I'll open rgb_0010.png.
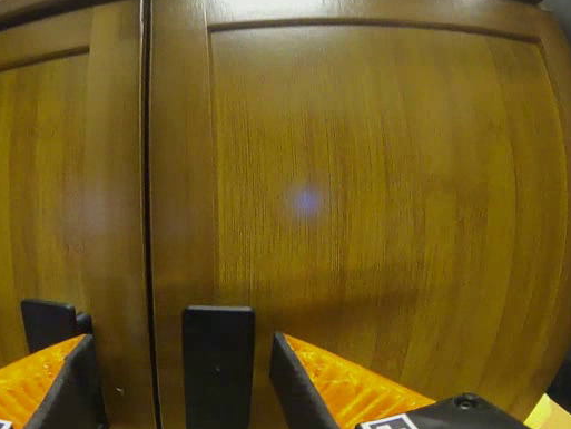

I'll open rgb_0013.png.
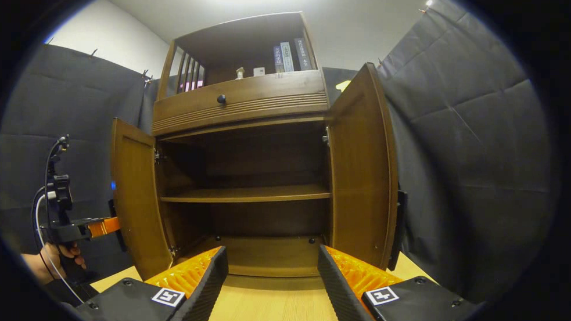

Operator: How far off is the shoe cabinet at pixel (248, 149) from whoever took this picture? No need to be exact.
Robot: 84 cm
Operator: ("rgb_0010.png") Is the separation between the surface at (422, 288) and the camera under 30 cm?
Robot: yes
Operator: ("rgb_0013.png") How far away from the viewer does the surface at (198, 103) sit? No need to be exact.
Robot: 50 cm
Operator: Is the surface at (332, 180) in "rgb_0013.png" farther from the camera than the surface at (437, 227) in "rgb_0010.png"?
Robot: yes
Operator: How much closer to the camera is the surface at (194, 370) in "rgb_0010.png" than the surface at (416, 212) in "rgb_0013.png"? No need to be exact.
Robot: 67 cm
